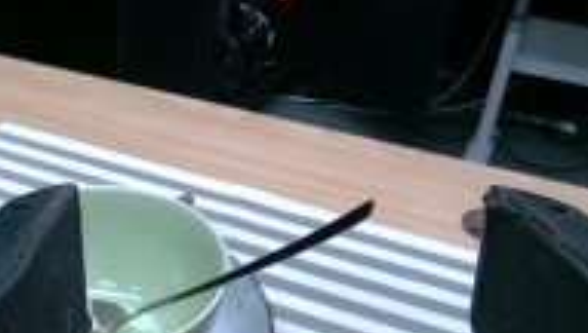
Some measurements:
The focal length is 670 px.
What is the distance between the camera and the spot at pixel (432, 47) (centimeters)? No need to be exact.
~168 cm

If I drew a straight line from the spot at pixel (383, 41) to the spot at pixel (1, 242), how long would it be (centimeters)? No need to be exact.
~180 cm

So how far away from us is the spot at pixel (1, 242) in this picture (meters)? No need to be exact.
~0.08 m

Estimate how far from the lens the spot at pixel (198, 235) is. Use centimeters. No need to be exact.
~31 cm

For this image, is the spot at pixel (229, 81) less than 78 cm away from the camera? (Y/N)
N

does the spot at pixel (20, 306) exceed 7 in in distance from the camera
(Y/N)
N

